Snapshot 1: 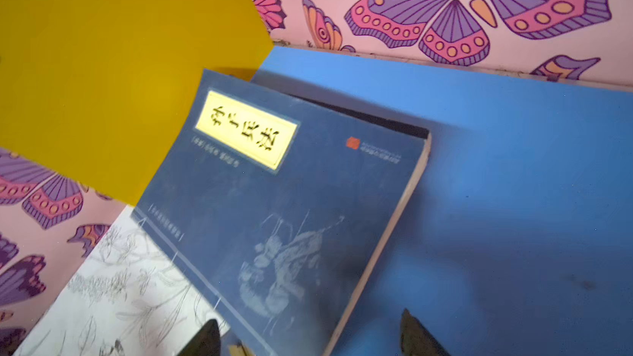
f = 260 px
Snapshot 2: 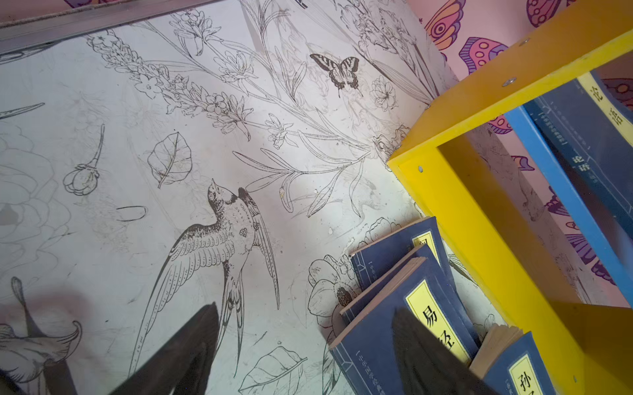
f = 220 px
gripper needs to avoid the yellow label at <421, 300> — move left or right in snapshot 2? Left.
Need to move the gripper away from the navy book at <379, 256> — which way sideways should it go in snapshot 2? Left.
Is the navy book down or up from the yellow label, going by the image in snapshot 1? Down.
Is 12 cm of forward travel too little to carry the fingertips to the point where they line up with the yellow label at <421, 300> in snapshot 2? No.
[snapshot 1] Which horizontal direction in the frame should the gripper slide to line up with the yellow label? Left.
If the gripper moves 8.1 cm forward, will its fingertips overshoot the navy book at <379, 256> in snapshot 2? No.
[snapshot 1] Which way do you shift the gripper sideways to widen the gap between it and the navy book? Right.
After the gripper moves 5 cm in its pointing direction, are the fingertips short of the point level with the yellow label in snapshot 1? Yes.
